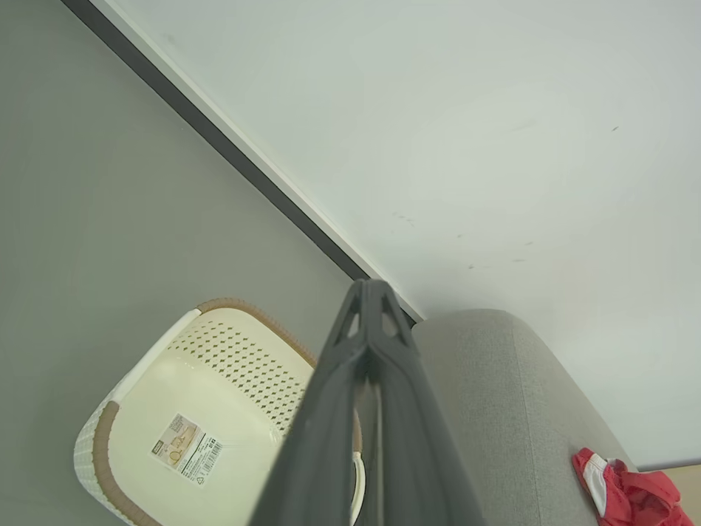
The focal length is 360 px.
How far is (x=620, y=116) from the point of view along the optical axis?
0.54 metres

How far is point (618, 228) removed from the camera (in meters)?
0.66

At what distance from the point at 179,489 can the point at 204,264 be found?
326 mm

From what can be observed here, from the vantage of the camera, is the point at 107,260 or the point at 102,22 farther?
the point at 102,22

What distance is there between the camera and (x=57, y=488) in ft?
1.15

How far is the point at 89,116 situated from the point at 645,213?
953mm

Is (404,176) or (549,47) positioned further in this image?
(404,176)

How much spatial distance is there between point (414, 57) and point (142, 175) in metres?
0.46

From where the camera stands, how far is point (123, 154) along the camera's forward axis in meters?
0.56

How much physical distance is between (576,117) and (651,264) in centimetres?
38.1

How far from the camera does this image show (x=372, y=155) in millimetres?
661

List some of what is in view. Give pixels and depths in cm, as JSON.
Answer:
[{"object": "basket", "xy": [187, 397], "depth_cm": 48.9}, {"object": "seat", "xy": [505, 411], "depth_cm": 53.2}]

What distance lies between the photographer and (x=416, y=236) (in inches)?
29.80

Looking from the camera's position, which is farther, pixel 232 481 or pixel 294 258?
pixel 294 258

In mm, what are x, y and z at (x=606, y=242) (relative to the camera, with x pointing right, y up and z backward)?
(512, 41, -686)

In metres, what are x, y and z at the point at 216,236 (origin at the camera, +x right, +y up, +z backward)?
(-0.233, 0.047, -0.638)

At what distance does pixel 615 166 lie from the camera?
59.1 centimetres

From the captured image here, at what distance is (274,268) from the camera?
0.71 meters
